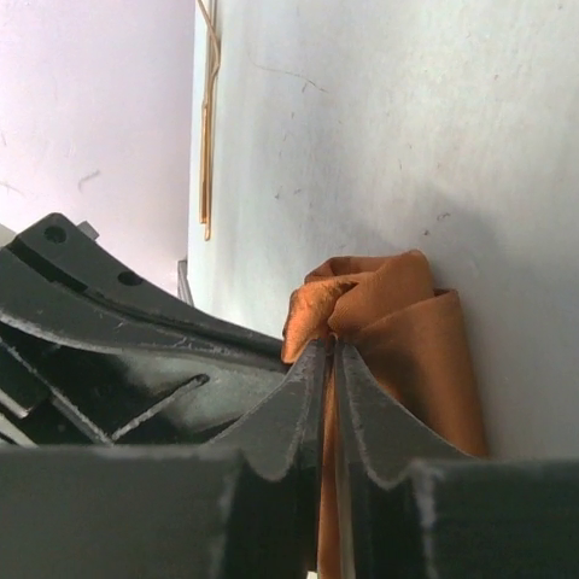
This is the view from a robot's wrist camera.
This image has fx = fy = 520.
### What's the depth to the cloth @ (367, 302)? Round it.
14cm

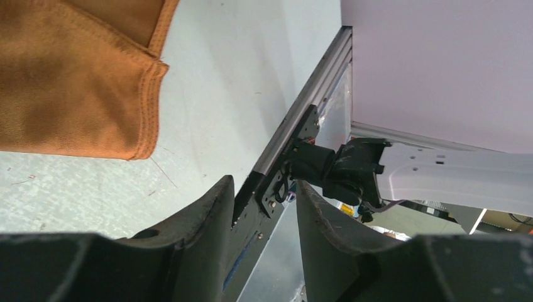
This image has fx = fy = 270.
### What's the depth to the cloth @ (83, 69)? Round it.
15cm

